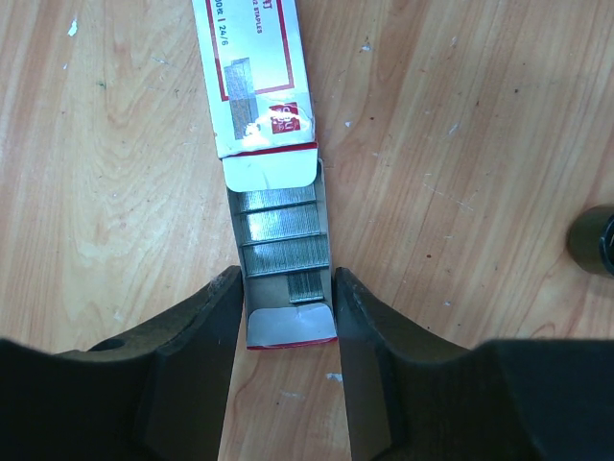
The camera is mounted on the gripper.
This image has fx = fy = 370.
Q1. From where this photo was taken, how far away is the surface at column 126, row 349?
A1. 71 mm

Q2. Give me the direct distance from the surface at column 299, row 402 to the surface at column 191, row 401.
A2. 88 mm

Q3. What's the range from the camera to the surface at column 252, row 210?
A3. 143 mm

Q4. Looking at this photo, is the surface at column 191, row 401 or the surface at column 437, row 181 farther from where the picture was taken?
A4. the surface at column 437, row 181

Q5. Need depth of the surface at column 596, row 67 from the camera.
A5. 138 mm

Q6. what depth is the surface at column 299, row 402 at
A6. 159 mm

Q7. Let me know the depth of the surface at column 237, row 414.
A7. 161 mm

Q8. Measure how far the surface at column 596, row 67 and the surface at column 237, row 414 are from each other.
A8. 198 mm

